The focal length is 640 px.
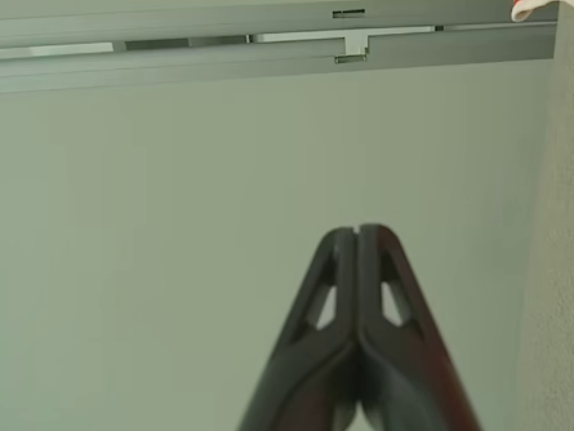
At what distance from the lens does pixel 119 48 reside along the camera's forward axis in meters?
0.51

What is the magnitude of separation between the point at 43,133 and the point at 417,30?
0.32 meters

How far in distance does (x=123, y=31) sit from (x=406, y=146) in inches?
9.82

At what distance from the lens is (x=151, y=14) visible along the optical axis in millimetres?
498

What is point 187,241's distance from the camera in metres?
0.58

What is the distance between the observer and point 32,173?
557 mm

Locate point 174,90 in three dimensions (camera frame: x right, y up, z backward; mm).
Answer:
(-90, 102, -524)

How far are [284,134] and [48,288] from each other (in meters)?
0.27

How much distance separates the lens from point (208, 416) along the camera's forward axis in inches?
26.71

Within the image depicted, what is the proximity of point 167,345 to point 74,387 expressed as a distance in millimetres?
110

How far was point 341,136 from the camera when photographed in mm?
536

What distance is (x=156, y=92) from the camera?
1.719 feet

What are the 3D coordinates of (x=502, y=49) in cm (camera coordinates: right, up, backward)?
(17.6, 13.5, -49.8)

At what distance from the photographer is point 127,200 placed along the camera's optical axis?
0.57 metres

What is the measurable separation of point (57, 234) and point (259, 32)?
10.12 inches

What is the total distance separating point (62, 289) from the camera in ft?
2.00

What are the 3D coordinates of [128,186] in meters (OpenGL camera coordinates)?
(-0.135, 0.026, -0.562)

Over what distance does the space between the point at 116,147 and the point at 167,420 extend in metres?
0.30
